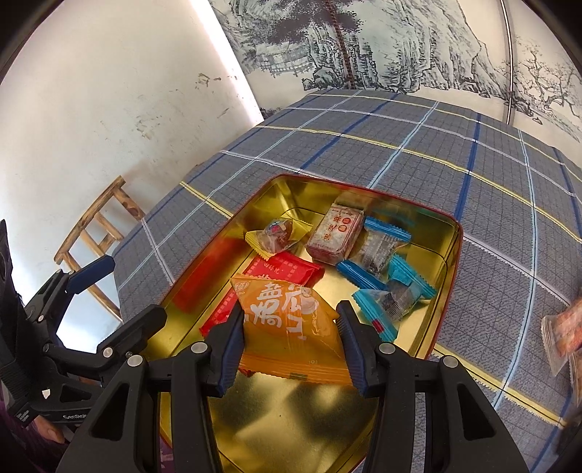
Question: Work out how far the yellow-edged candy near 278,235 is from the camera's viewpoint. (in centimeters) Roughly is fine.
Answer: 20 centimeters

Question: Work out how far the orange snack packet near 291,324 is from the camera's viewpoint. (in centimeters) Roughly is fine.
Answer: 9 centimeters

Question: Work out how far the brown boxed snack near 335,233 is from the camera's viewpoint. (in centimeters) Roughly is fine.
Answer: 18 centimeters

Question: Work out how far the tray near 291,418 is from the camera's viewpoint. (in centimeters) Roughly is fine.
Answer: 13 centimeters

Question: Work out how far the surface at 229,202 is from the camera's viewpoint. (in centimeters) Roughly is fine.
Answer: 30 centimeters

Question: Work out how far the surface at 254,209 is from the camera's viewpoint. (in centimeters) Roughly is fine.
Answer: 21 centimeters

